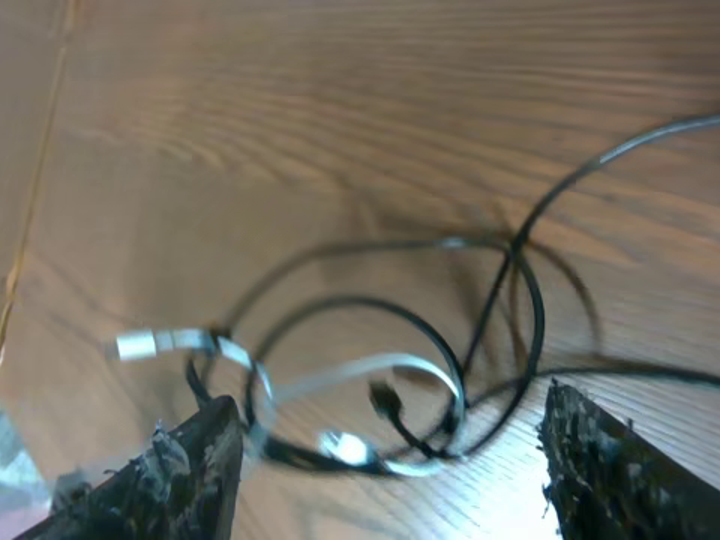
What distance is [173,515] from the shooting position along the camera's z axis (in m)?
0.066

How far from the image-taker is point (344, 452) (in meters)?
0.320

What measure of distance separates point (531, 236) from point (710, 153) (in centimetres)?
8.5

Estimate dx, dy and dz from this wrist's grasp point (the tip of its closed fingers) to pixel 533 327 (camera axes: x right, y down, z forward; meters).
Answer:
(0.085, -0.005, 0.151)

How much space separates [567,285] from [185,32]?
0.478m

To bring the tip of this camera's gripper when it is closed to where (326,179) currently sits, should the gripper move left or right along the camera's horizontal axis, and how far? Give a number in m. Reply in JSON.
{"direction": "left", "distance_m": 0.028}

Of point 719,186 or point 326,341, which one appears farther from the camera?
point 326,341

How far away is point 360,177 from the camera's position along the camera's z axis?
33.3 cm

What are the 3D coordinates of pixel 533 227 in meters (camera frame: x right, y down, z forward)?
(0.091, -0.022, 0.251)

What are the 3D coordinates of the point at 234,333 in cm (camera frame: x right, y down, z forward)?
(-10.3, 5.3, 41.0)

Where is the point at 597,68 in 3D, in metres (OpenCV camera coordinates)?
(0.119, -0.101, 0.237)

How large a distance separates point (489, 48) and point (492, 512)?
0.256m

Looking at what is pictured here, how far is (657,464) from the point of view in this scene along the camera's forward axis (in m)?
0.064

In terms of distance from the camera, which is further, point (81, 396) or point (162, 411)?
point (81, 396)

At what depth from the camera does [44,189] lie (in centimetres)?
75.9

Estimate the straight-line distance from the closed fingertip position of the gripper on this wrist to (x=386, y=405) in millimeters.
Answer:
213

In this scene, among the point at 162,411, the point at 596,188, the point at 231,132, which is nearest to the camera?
the point at 596,188

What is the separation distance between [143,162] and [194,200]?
0.414 feet

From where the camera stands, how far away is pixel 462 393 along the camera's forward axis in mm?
269

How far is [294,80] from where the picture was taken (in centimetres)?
39.0

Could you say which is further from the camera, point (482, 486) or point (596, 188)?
point (482, 486)

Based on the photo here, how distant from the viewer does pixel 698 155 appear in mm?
205

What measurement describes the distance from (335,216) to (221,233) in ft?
0.452

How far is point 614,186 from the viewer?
227 mm

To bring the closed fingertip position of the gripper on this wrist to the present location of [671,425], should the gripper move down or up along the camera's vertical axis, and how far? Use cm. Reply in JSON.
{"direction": "down", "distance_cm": 3.2}

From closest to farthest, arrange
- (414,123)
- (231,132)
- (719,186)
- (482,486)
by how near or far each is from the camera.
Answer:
(719,186) < (482,486) < (414,123) < (231,132)

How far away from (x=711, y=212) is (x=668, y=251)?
0.076 ft
